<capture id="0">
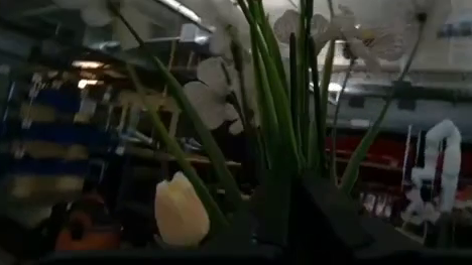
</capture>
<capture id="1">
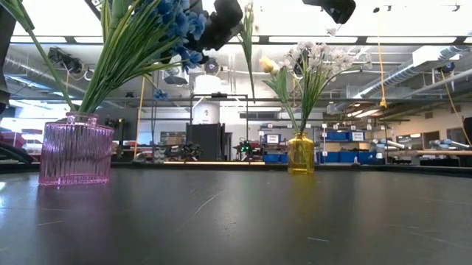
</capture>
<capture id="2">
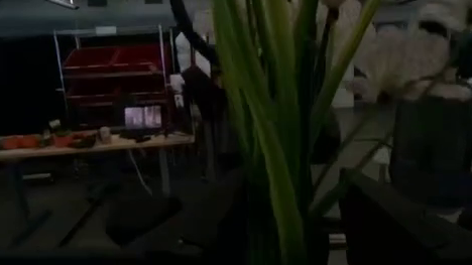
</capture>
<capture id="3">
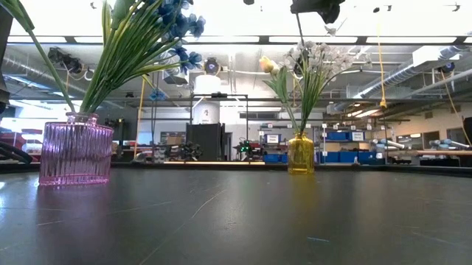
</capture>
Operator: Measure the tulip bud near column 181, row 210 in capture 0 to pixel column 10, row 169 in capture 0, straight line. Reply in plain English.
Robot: Somewhere around 13 ft.
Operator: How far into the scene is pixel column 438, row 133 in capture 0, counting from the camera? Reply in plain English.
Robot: 7 ft.
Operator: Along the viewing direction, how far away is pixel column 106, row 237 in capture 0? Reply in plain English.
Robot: It's about 8 ft away.
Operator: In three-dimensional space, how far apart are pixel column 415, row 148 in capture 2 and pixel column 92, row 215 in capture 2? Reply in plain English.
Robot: Estimated: 9 ft.
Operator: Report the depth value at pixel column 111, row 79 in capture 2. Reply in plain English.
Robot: Around 13 ft.
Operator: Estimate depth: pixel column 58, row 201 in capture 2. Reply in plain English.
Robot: Pixel column 58, row 201 in capture 2 sits about 12 ft away.
